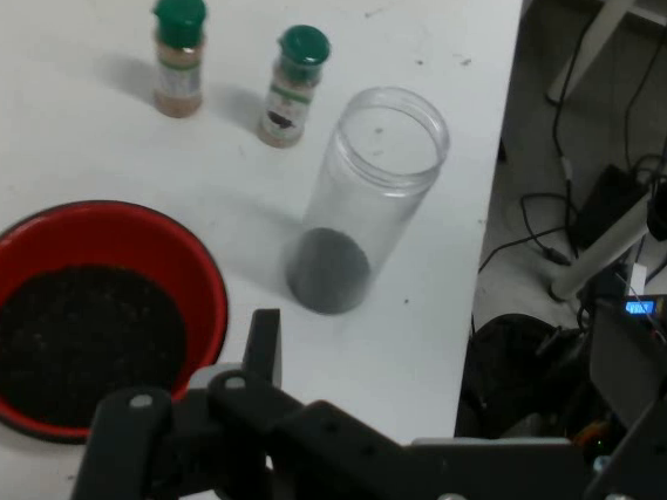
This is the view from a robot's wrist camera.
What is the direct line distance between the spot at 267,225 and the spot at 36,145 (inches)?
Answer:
7.2 in
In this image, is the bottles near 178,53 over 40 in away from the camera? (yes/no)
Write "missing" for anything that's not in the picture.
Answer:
no
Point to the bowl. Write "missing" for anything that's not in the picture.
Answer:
203,276
